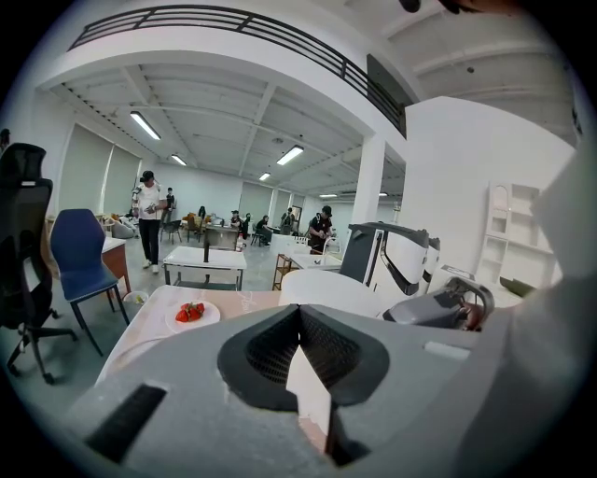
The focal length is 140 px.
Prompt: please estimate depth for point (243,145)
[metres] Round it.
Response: 3.08 metres

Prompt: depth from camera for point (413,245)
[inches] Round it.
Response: 35 inches

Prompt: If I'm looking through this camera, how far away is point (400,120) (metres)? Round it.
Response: 2.04 metres

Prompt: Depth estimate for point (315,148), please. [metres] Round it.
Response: 2.55 metres

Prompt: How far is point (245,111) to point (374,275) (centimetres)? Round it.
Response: 295 centimetres

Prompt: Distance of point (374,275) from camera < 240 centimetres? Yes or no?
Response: Yes

